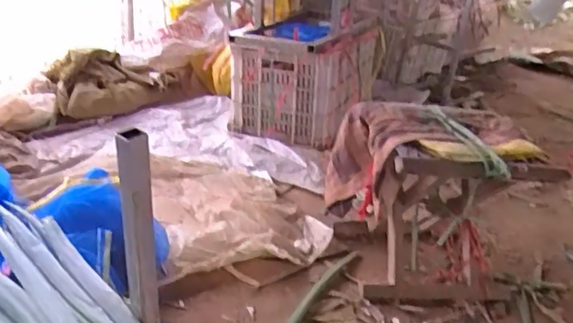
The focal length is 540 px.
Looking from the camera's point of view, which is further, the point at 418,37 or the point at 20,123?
the point at 418,37

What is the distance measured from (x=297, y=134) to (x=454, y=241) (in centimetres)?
65.5

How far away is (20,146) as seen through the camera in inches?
58.15

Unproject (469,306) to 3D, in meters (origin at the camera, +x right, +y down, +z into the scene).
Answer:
(0.366, 0.292, 1.121)

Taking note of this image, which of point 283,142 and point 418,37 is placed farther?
point 418,37

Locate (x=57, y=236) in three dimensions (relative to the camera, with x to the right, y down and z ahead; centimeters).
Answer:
(-34.8, 11.4, 79.6)

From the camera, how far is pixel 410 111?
1159mm

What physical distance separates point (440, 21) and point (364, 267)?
1474mm

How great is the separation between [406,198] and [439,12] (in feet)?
4.577

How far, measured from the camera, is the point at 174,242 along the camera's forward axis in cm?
114.4

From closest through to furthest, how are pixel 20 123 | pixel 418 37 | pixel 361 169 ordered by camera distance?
pixel 361 169 → pixel 20 123 → pixel 418 37

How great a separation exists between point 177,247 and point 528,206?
3.171 ft

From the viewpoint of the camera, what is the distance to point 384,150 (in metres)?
1.074

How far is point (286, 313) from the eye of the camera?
102.2cm

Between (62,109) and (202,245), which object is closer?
(202,245)

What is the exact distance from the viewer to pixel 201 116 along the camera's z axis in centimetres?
191.4

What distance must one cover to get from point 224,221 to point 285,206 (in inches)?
6.86

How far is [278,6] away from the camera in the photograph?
1.914m

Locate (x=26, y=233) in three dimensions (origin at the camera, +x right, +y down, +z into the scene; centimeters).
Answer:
(-39.1, 10.8, 78.5)

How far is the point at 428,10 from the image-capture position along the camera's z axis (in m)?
2.270

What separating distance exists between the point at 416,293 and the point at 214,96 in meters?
1.104

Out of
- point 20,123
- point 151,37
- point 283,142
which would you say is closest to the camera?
point 20,123

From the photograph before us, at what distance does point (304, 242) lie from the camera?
1256mm
